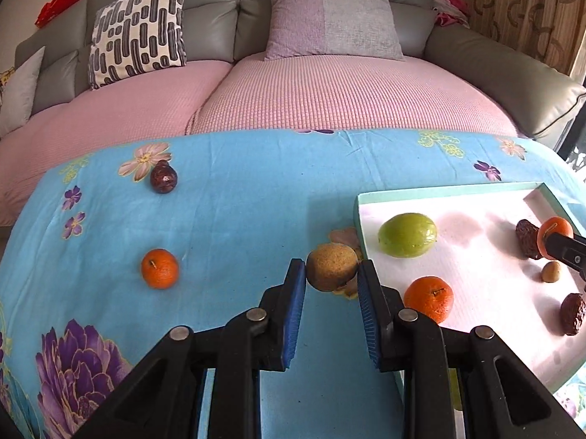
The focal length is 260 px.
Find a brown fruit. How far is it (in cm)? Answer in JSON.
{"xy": [332, 263], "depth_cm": 11.6}
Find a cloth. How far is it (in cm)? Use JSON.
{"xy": [255, 199], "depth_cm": 26.2}
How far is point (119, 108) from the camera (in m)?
0.42
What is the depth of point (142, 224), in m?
0.22
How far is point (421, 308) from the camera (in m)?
0.16
